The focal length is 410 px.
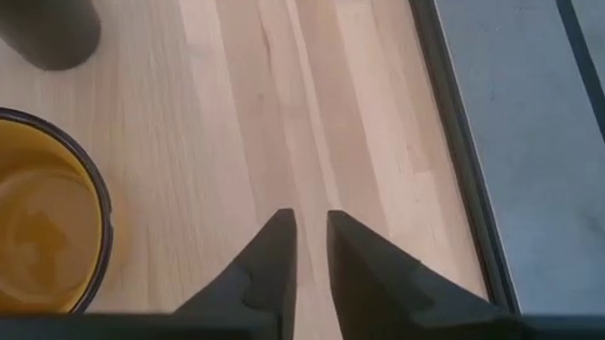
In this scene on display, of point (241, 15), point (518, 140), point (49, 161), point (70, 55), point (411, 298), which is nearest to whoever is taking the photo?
point (411, 298)

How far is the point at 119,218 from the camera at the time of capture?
0.832ft

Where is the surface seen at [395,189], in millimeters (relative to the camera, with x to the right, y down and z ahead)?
(104, 22, 473)

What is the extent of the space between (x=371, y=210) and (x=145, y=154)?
272 mm

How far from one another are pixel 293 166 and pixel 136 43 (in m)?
0.217

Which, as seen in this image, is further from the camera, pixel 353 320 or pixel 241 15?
pixel 241 15

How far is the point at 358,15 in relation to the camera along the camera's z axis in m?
0.499

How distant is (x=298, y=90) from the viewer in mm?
462

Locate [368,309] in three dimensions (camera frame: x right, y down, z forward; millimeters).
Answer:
(12, 25, 75)

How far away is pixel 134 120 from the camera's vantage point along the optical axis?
0.886 ft

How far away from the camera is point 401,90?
0.496m

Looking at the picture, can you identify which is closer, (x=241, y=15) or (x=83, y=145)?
(x=83, y=145)

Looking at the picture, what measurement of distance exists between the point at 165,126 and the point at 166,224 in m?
0.067

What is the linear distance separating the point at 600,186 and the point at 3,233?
4.657 feet

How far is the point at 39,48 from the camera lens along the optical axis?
22.7 centimetres

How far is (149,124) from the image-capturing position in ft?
0.893

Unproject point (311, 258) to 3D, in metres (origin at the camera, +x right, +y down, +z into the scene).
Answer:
(0.009, 0.094, 0.434)

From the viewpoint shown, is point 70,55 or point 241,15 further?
point 241,15

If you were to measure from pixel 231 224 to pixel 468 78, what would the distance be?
91.6cm

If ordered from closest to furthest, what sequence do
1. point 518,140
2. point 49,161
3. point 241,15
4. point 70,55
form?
point 49,161, point 70,55, point 241,15, point 518,140

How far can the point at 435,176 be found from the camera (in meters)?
0.488

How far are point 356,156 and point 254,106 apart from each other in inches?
5.07

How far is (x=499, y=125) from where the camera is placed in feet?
3.768
